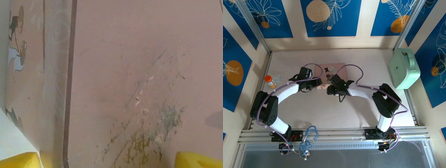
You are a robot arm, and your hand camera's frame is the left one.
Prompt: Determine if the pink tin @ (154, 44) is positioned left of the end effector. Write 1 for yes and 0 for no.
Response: 0

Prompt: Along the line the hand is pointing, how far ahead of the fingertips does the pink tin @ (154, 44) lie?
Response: About 17 millimetres.

